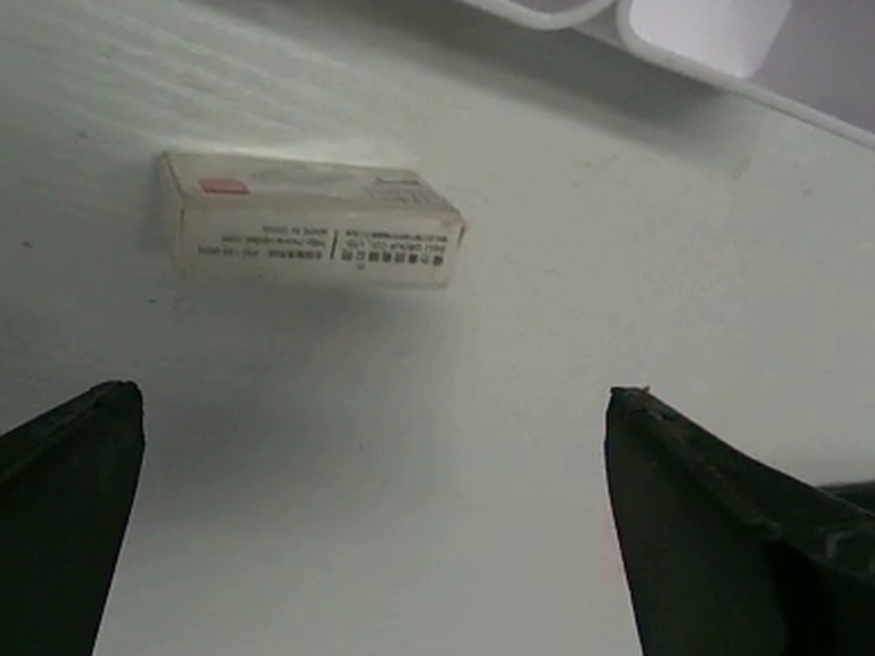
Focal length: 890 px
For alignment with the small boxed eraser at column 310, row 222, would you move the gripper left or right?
The small boxed eraser at column 310, row 222? left.

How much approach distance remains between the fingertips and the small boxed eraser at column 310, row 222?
3.5 centimetres in the pointing direction.

